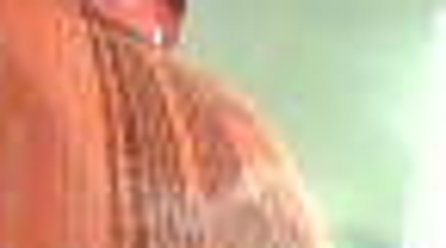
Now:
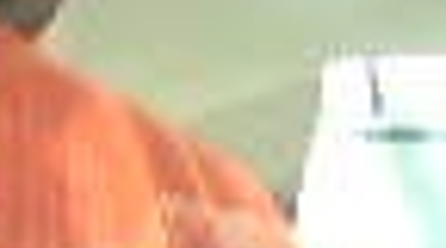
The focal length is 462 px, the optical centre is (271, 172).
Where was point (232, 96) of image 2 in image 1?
[373, 37]
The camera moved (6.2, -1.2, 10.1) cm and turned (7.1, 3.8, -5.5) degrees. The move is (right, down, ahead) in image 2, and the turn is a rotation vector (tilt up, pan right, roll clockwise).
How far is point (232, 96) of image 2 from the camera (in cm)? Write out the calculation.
Same point in image 1: (373, 37)
Lens distortion: small
Corrected for the turn = (373, 37) rotated by (-7.1, -3.8, 5.5) degrees = (348, 107)
Parallax in x = 348 - 232 = 116 px
Pixels from centre = 348 - 271 = 77 px
Depth = (focal length * move right - pixels from centre * move ahead) / parallax = (462 * 6.2 - 77 * 10.1) / 116 = (2864.4 - 777.7) / 116 = 2086.7 / 116 = 18.0 cm
